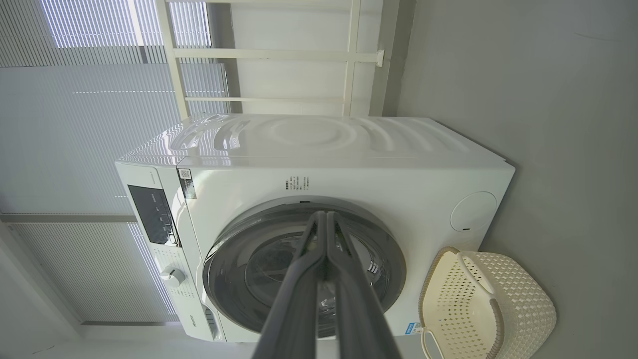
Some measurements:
distance from camera to the surface at (325, 140): 56.2 centimetres
distance from camera to the surface at (341, 54): 103.8 centimetres
distance from camera to the surface at (69, 209): 144.6 centimetres
distance from camera to the surface at (82, 135): 125.2 centimetres
distance from camera to the surface at (378, 277): 55.7 centimetres
distance from camera to the surface at (347, 21): 104.8 centimetres
